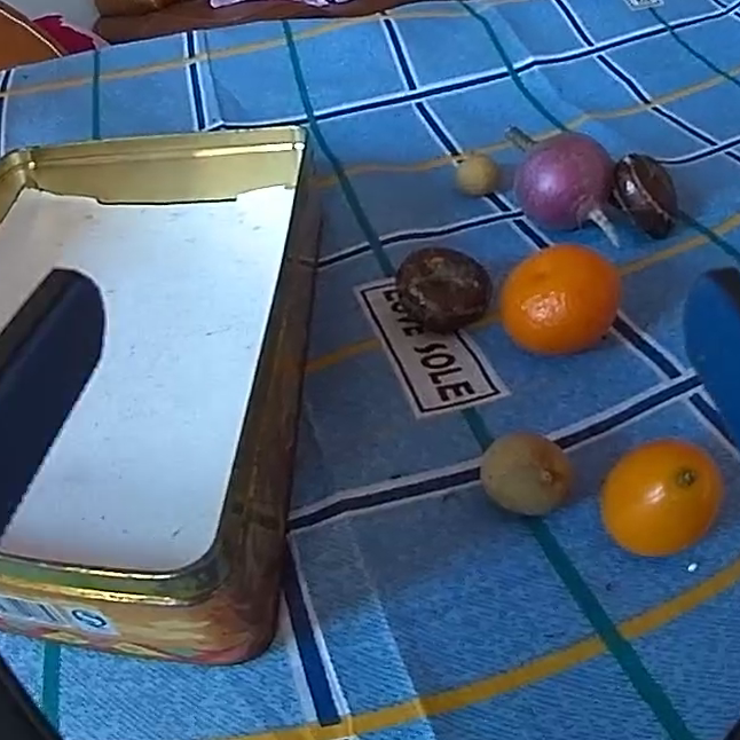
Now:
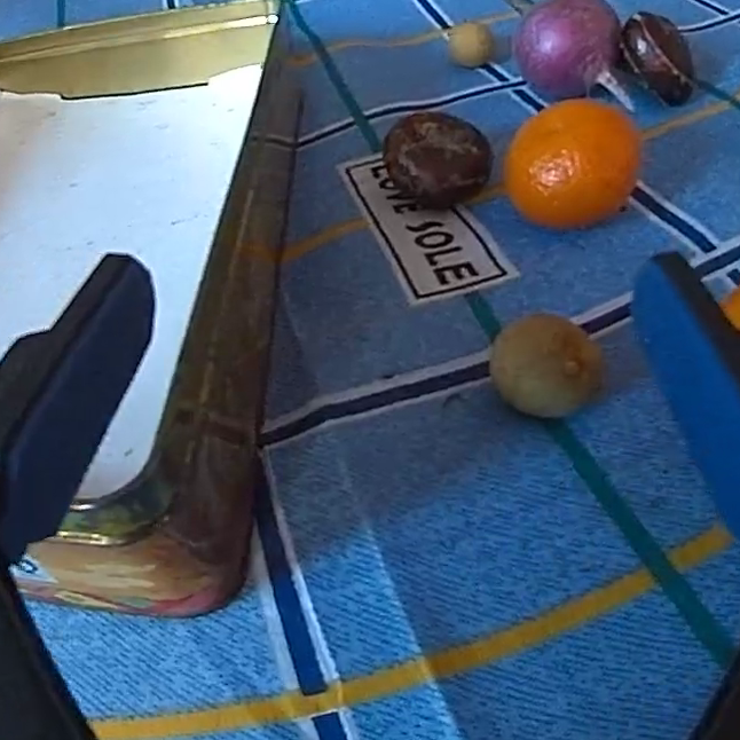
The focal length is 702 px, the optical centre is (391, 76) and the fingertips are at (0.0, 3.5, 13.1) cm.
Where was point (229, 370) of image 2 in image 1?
[268, 471]
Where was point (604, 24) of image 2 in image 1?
[596, 167]
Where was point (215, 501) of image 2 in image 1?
[256, 574]
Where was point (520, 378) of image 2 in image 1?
[504, 483]
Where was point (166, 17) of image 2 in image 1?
[199, 137]
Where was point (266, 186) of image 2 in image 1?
[295, 308]
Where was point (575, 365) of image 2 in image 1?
[549, 475]
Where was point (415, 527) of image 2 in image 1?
[414, 599]
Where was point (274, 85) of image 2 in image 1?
[302, 214]
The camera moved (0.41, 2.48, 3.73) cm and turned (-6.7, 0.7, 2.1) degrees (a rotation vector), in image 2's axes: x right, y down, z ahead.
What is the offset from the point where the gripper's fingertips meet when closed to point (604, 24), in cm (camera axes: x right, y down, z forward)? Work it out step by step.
Same point in image 1: (596, 167)
Lens distortion: too large to triangulate
Depth by eye ≈ 29.8 cm
Right of the camera ≈ 9.4 cm
Down from the camera ≈ -2.3 cm
From the fingertips = (right, down, depth) - fingertips = (9.4, -2.3, 29.8) - (0.0, 3.5, 13.1) = (9.4, -5.8, 16.7) cm
Is that point where the fingertips would close? no
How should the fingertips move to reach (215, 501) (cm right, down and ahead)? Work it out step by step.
Same point in image 1: (256, 574)
Lens distortion: noticeable, but triangulation still works here
Corrected for the turn = (256, 574) rotated by (6.7, -0.7, -2.1) degrees = (273, 465)
Shift in x = 273 - 215 = 58 px
Pixels from centre = 273 - 391 = -118 px
Depth = (focal length * move right - pixels from centre * move ahead) / shift = (702 * 0.41 - (-118) * 3.73) / 58 = (287.82 - (-440.14)) / 58 = 727.96 / 58 = 12.6 cm
Right of the camera ≈ -3.7 cm
Down from the camera ≈ 9.0 cm
From the fingertips = (right, down, depth) - fingertips = (-3.7, 9.0, 12.6) - (0.0, 3.5, 13.1) = (-3.7, 5.5, -0.5) cm
Is that point where the fingertips would close? no
